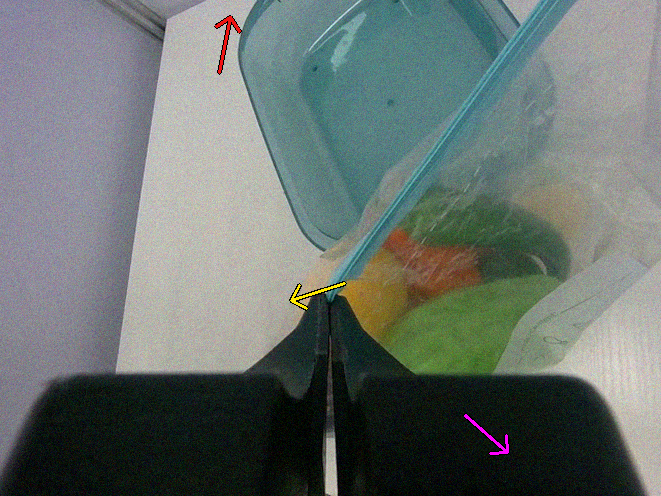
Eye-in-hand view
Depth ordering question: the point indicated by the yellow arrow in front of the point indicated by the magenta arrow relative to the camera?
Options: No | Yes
No
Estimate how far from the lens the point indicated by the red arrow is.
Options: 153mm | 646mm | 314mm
646mm
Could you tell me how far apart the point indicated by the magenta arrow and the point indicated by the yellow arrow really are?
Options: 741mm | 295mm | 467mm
467mm
